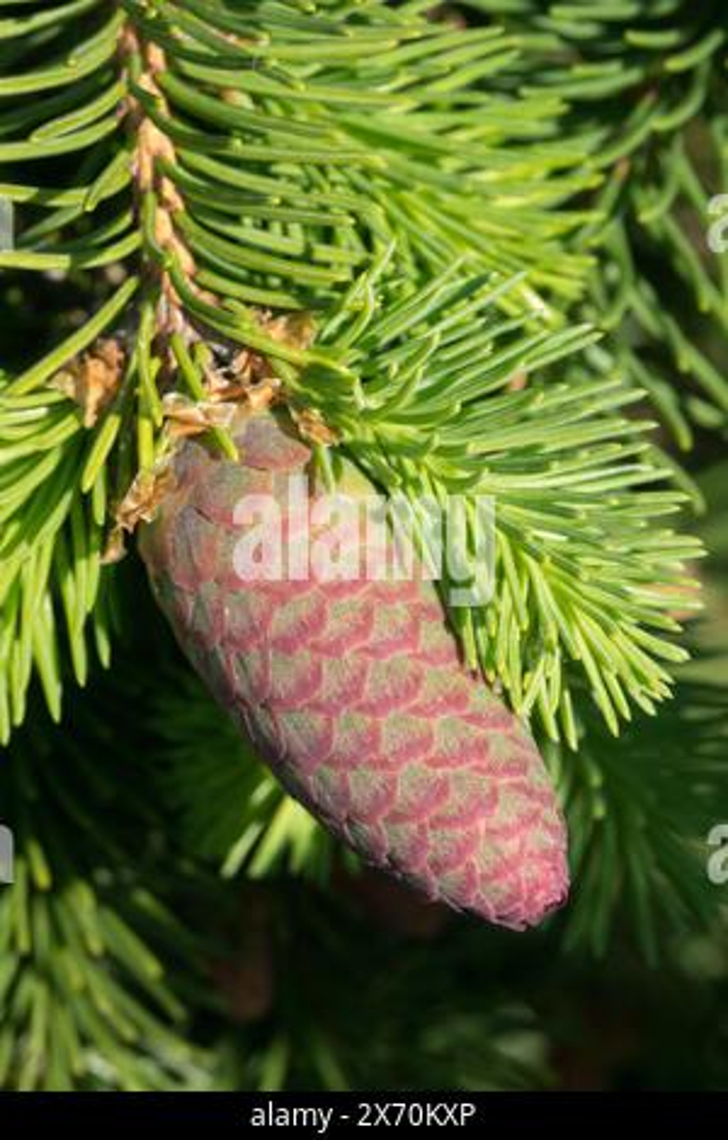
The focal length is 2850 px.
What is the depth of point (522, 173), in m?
0.355
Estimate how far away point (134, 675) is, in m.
0.397
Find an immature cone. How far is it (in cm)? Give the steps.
Position in the image: (355, 694)
Endpoints: (175, 462), (544, 913)
Span in pixels = √((544 - 175)² + (913 - 462)²) = 583 px
True span ≈ 6.2 cm
Depth = focal length · true span / span in pixels = 2850 · 6.2 / 583 = 30.3 cm
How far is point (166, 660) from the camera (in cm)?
39.6
